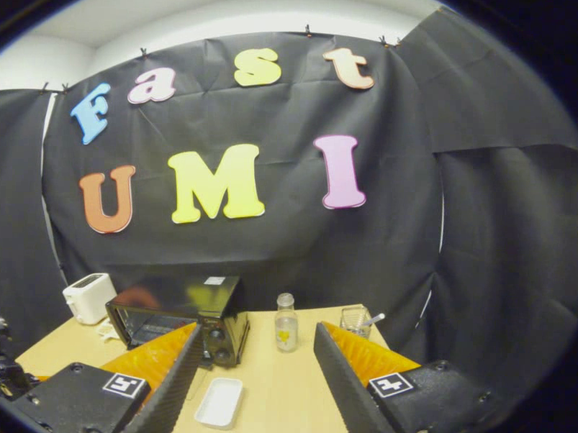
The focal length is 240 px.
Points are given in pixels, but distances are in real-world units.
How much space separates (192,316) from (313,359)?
33.1 cm

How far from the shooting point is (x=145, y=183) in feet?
2.582

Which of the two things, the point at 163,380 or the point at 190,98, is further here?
the point at 190,98

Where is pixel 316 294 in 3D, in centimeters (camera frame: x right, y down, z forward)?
(11.5, 34.5, 85.2)

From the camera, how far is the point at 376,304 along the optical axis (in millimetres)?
865

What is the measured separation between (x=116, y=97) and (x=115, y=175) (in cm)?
45.7

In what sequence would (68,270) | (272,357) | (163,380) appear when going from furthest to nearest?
(68,270)
(272,357)
(163,380)

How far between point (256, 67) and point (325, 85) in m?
0.303

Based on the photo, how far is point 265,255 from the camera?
2.735ft

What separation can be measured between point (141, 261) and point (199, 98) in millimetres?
819

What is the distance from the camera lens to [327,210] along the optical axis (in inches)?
32.72

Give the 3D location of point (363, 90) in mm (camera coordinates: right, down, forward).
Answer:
(337, -612, 803)

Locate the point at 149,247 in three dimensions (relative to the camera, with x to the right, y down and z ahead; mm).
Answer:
(-563, 132, 796)

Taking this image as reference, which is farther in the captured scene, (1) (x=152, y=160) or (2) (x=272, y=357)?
(1) (x=152, y=160)

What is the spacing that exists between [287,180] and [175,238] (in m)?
0.499

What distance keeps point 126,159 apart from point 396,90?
122.4 centimetres

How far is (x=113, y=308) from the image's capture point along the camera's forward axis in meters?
0.417

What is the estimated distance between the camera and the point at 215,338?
0.412 meters

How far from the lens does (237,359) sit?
0.456m

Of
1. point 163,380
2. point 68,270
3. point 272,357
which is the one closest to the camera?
point 163,380

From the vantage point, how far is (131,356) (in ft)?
0.239

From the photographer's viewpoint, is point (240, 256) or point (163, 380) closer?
point (163, 380)

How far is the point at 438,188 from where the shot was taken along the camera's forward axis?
83.1 cm
